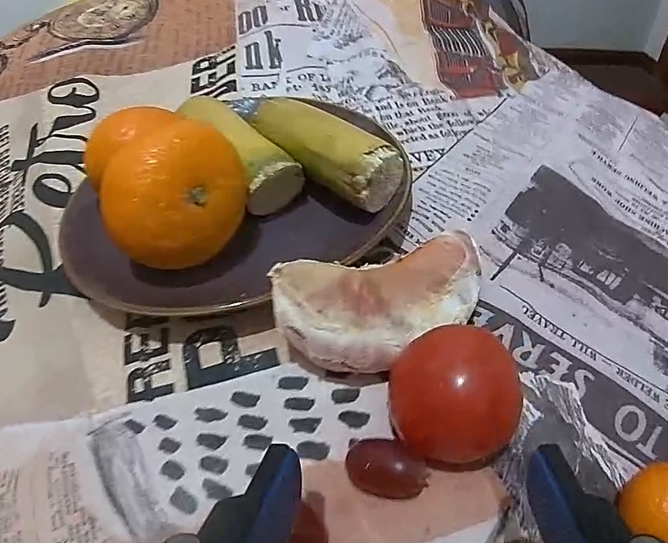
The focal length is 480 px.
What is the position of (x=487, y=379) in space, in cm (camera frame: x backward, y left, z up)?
(-14.0, -4.8, -3.3)

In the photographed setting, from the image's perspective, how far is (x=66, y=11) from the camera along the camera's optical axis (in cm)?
43.7

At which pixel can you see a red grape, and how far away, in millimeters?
(386, 467), 145 millimeters

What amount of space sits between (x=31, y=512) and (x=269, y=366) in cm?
12.3

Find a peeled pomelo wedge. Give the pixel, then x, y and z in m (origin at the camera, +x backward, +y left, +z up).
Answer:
(371, 310), at (-0.178, -0.014, -0.015)

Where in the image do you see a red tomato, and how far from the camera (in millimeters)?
(455, 394), 139 millimeters

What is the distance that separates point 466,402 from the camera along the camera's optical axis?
138 mm

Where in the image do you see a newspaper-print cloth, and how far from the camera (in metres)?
(608, 237), 0.235 metres

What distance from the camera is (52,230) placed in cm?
25.6

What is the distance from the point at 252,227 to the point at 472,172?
130mm

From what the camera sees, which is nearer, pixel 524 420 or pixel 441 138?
pixel 524 420

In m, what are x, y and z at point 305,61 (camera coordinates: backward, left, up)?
(-0.371, 0.029, 0.175)

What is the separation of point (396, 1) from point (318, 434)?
409 millimetres

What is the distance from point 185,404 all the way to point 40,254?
0.468 feet

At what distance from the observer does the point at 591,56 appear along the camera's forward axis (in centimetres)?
165.4

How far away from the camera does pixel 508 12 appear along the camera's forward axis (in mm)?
1189

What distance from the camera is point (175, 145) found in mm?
186

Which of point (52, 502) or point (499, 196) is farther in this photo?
point (499, 196)

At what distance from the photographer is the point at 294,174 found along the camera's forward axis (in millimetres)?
236

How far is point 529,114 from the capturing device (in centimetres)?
31.3

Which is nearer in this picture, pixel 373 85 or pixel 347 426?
pixel 347 426

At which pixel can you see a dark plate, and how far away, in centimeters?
[329, 232], 23.3 centimeters
